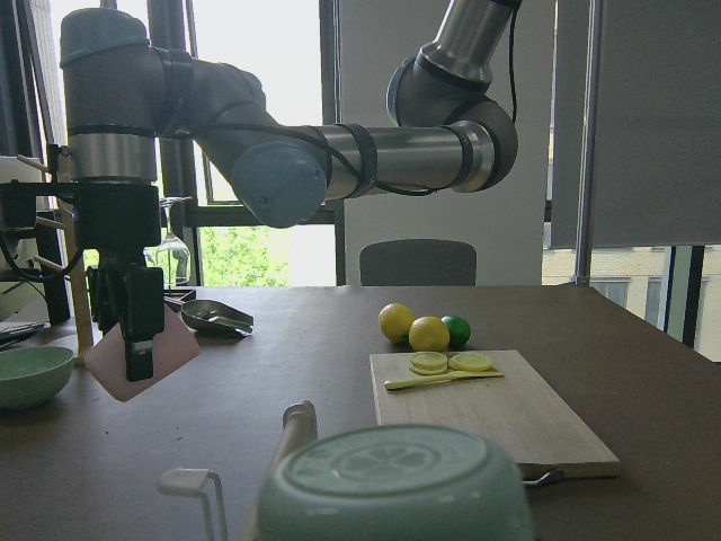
Q: For my depth test, please say which of point x=281, y=309 and point x=108, y=358 is the farther object.
A: point x=281, y=309
Q: Is point x=388, y=296 nearer the camera than point x=150, y=414, or is it the reverse?
A: point x=150, y=414
Q: From the viewpoint of this shot, is point x=134, y=433 under 0.4 m away?
A: no
Q: How much distance separates the camera from point x=668, y=519? Use metres.
A: 0.465
Q: Estimate depth: point x=259, y=446. Use metres.
A: 0.601
